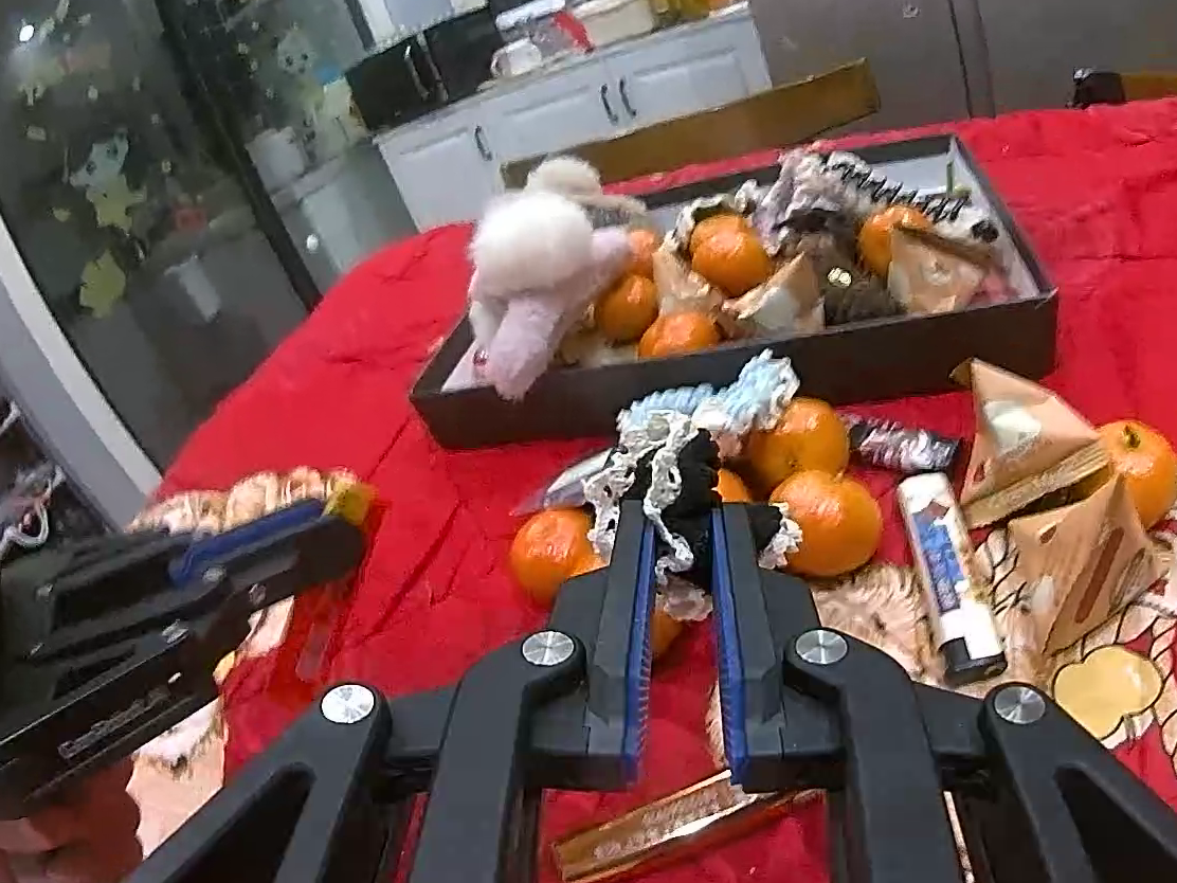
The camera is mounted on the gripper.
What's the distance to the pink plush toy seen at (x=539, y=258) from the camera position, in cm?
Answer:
roughly 27.8 cm
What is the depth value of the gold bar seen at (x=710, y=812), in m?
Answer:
roughly 0.142 m
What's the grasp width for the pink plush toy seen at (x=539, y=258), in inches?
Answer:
roughly 2.4 in
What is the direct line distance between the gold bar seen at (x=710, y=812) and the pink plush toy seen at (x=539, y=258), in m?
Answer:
roughly 0.224 m
